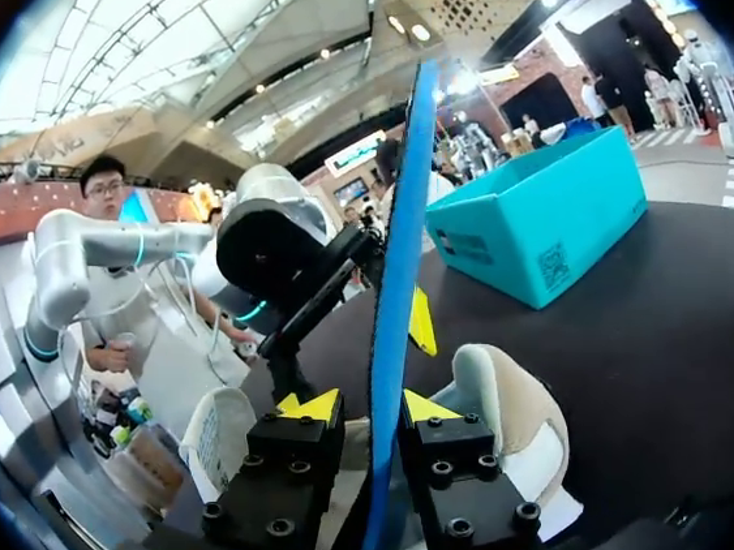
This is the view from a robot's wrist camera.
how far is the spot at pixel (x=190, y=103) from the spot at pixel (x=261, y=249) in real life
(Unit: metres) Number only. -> 5.897
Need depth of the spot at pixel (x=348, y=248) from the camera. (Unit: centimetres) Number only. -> 20.1
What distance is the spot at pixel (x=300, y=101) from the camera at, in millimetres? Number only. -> 5486
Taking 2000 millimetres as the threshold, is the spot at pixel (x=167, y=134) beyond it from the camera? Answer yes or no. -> Yes
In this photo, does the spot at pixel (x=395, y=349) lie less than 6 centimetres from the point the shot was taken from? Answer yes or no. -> No
